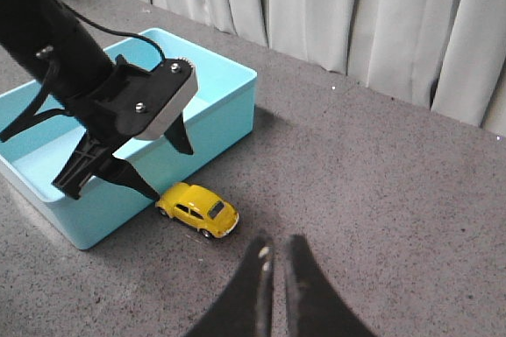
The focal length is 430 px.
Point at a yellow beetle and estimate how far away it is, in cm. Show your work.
Location: (193, 204)
Endpoints: (165, 191), (234, 227)
Size in the image = √((234 − 165)² + (227 − 191)²) = 78 px
Physical size ≈ 10.0 cm
Distance from the camera = focal length × physical size ÷ size in the image = 430 × 10.0 ÷ 78 = 55.1 cm
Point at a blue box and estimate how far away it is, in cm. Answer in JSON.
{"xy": [31, 158], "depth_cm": 62.8}
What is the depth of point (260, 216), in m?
0.544
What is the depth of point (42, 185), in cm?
58.9
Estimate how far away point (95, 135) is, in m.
0.368
